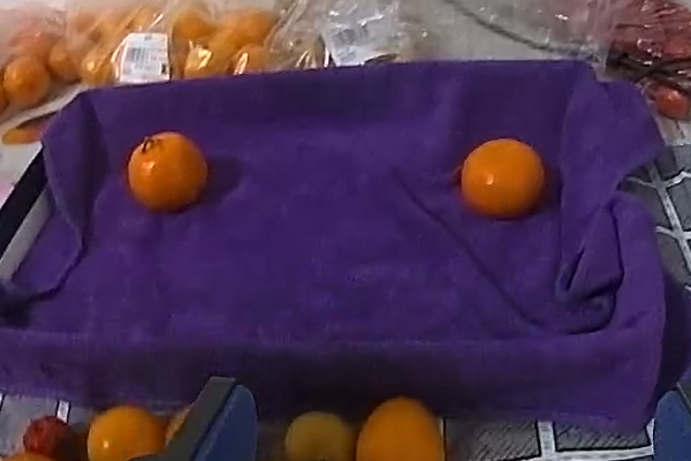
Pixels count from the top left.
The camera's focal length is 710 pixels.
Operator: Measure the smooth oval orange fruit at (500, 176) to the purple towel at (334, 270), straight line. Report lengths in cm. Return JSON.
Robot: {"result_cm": 9.0}
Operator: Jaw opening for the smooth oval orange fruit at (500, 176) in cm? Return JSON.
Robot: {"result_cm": 4.1}
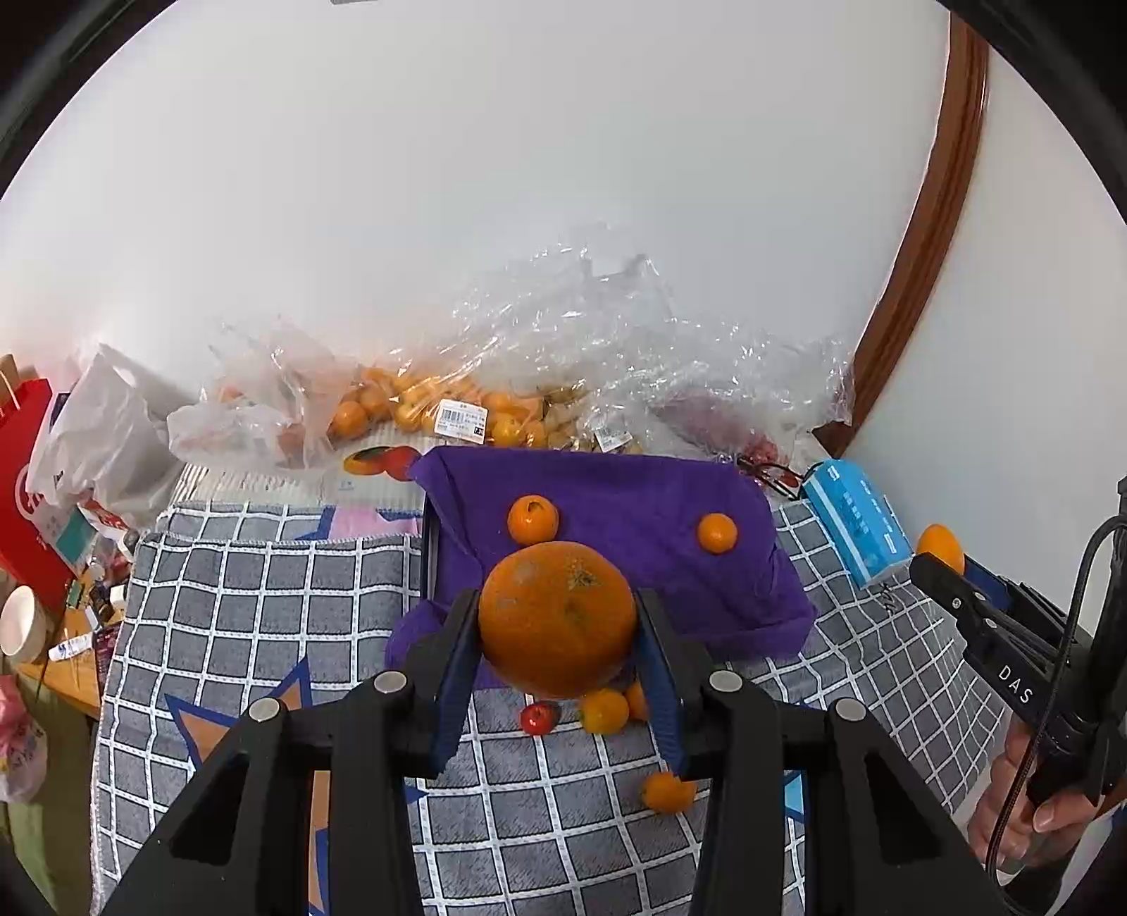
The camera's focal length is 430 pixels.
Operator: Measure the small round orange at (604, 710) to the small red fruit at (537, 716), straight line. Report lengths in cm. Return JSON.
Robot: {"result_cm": 4.4}
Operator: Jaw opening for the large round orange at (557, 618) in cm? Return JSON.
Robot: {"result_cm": 3.8}
